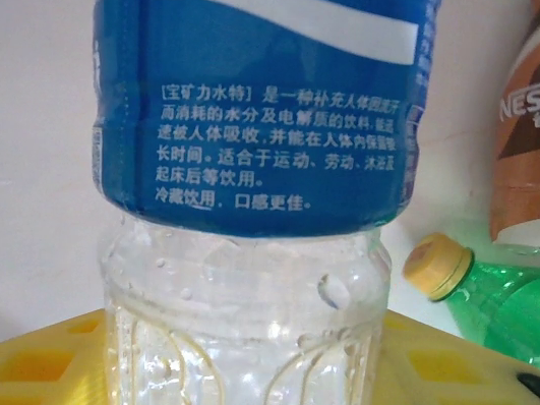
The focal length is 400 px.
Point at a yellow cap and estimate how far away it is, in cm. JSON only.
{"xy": [438, 263], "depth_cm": 18.6}
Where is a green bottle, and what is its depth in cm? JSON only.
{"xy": [503, 305], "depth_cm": 17.7}
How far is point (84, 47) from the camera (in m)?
0.263
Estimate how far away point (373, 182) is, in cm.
6.3
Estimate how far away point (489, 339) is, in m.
0.180
